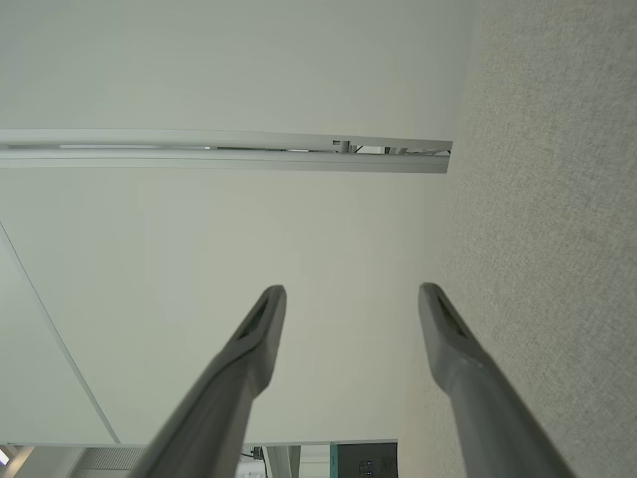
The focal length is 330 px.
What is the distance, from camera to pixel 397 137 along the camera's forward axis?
0.65 meters

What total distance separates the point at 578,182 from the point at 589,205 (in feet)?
0.05

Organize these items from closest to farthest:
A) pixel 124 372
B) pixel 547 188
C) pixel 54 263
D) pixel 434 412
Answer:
pixel 547 188 → pixel 434 412 → pixel 54 263 → pixel 124 372

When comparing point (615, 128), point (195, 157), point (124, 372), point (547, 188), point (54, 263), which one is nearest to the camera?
point (615, 128)

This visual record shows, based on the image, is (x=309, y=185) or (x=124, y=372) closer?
(x=309, y=185)

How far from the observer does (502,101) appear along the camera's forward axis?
0.24m

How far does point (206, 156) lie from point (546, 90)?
0.62 m

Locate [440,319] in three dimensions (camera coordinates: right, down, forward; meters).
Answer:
(0.033, 0.022, 0.085)

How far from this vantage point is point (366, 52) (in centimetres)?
59.7

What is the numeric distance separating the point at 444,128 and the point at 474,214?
16.73 inches

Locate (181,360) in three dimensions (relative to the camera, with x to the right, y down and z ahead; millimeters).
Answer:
(-365, 325, 884)

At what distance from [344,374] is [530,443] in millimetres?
901

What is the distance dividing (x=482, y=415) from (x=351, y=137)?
2.112 ft

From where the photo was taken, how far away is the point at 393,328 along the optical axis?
2.686ft

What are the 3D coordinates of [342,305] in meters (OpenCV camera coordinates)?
(0.060, 0.165, 0.802)

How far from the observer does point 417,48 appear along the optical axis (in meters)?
0.59

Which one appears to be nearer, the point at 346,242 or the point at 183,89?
the point at 183,89

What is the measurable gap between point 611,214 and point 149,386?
3.527 ft

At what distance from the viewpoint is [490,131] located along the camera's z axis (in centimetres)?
26.2

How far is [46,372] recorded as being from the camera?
2.927 ft

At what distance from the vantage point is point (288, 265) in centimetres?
76.9

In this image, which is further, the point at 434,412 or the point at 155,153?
the point at 155,153

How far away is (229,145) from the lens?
2.256 ft
